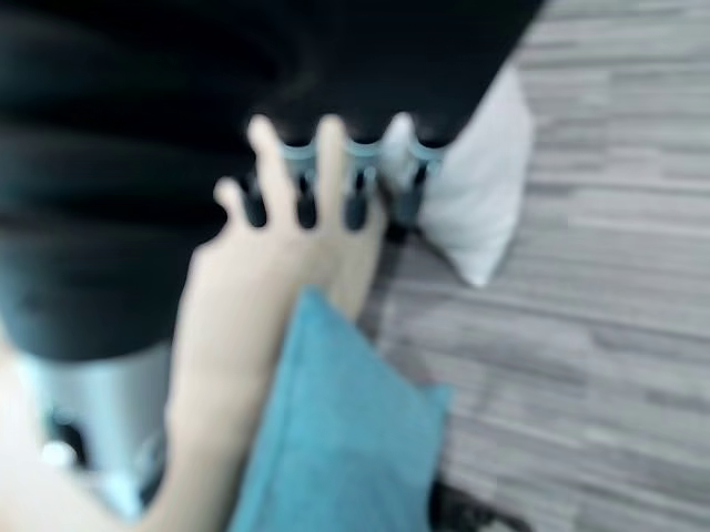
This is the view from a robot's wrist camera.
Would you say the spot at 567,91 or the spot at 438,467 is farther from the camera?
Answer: the spot at 567,91
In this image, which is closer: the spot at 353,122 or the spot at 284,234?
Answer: the spot at 353,122
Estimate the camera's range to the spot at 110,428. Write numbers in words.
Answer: ten centimetres
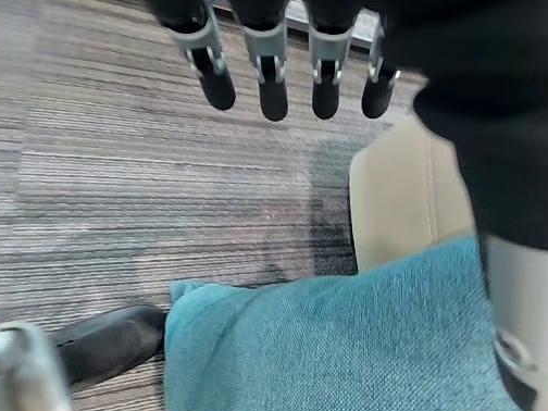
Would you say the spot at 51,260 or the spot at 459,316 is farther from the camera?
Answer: the spot at 51,260
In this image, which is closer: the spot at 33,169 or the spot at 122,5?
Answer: the spot at 33,169
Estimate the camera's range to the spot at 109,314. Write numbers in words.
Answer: thirty-nine centimetres
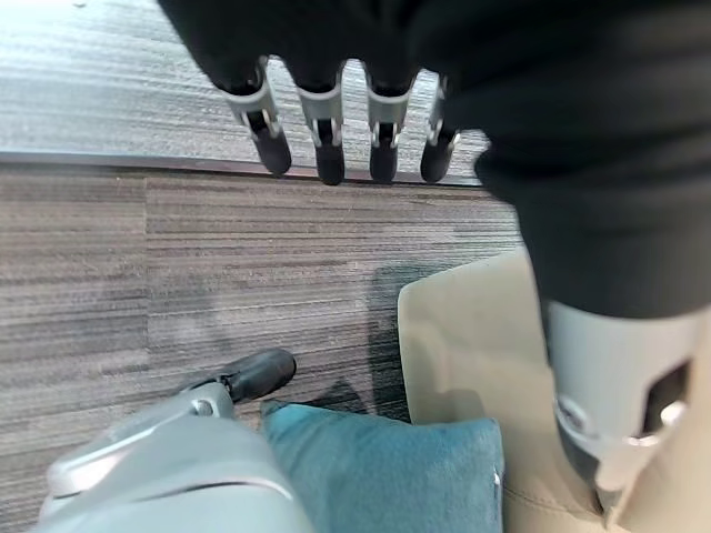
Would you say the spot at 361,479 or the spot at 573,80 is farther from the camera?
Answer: the spot at 361,479
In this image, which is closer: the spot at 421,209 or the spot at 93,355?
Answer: the spot at 93,355
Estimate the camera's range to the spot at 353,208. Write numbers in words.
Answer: sixty-eight centimetres
